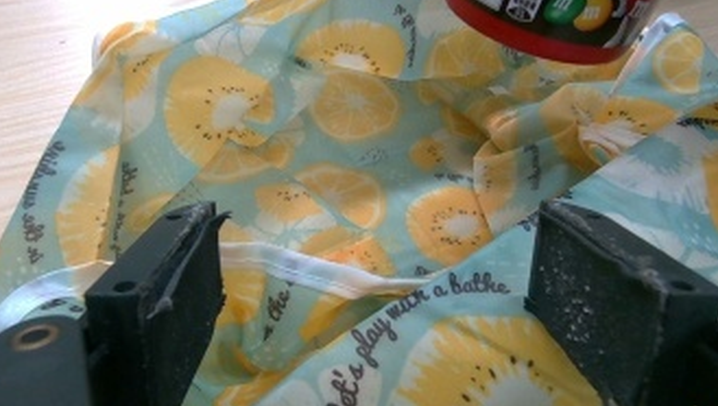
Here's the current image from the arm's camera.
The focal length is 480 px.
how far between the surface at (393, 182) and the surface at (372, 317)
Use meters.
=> Straight line: 0.133 meters.
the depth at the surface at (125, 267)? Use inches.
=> Maybe 2.6 inches.
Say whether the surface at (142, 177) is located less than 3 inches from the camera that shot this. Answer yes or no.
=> no
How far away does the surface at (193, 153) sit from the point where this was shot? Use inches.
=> It's roughly 6.9 inches from the lens.
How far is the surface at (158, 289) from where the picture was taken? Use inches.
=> 2.6 inches from the camera.
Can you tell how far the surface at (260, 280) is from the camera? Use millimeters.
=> About 118 millimeters from the camera.
